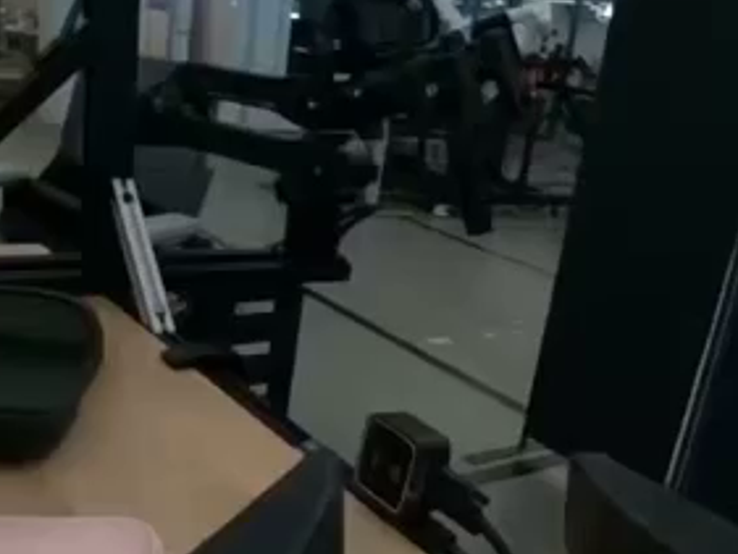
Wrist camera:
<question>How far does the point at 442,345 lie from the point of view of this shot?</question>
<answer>around 370.0 centimeters</answer>
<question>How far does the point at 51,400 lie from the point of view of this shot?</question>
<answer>around 51.5 centimeters</answer>
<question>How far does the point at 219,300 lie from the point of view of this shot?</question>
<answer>around 88.4 centimeters</answer>
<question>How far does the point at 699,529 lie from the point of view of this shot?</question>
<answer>around 7.9 centimeters</answer>
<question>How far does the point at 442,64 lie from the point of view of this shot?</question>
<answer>around 83.1 centimeters</answer>
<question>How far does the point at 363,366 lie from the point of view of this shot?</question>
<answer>around 331.7 centimeters</answer>
